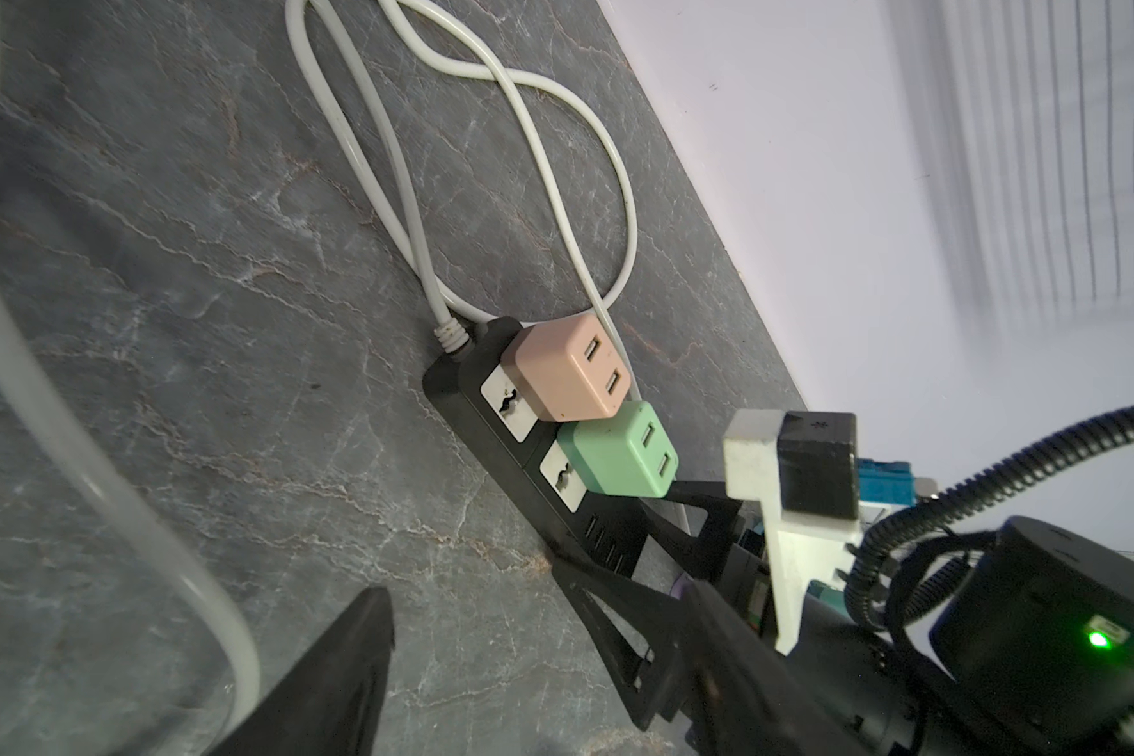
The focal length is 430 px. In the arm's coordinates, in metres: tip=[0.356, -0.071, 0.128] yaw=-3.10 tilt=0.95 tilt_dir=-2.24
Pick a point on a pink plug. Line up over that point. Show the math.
Pink plug: pixel (563, 374)
Going straight down, the gripper lands at: (332, 541)
Offset right in the picture ~ 0.066 m
Offset up in the picture ~ 0.064 m
Picture right, in the arm's axes = (cos(yaw), sin(yaw)) = (cos(-3.10), sin(-3.10)) = (-0.999, -0.042)
Picture up, in the arm's axes = (-sin(yaw), cos(yaw)) = (0.042, -0.999)
Move = offset right * picture right + offset up * picture up = 0.066 * (-0.999, -0.042) + 0.064 * (0.042, -0.999) = (-0.063, -0.067) m
New position = tip + move = (0.356, -0.071) + (-0.063, -0.067) = (0.293, -0.138) m
Distance to move = sqrt((-0.063)**2 + (-0.067)**2) = 0.092 m
Lined up to begin with (within 0.02 m)? 0.092 >= 0.02, so no
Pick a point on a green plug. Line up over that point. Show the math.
Green plug: pixel (616, 454)
Going straight down, the gripper lands at: (332, 541)
Offset right in the picture ~ 0.100 m
Offset up in the picture ~ 0.033 m
Picture right, in the arm's axes = (cos(yaw), sin(yaw)) = (cos(-3.10), sin(-3.10)) = (-0.999, -0.042)
Picture up, in the arm's axes = (-sin(yaw), cos(yaw)) = (0.042, -0.999)
Move = offset right * picture right + offset up * picture up = 0.100 * (-0.999, -0.042) + 0.033 * (0.042, -0.999) = (-0.099, -0.037) m
New position = tip + move = (0.356, -0.071) + (-0.099, -0.037) = (0.257, -0.108) m
Distance to move = sqrt((-0.099)**2 + (-0.037)**2) = 0.106 m
Lined up to begin with (within 0.02 m)? 0.106 >= 0.02, so no
